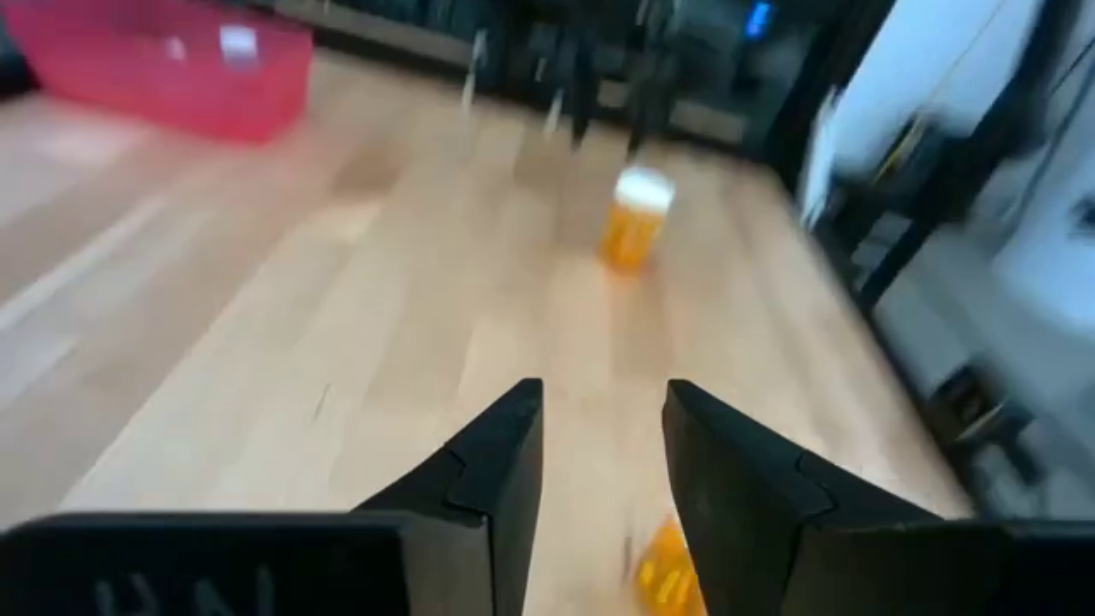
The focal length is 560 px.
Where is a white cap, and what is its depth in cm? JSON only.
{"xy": [644, 187], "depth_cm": 44.7}
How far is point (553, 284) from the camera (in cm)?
42.5
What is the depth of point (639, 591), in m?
0.251
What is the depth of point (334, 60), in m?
0.665
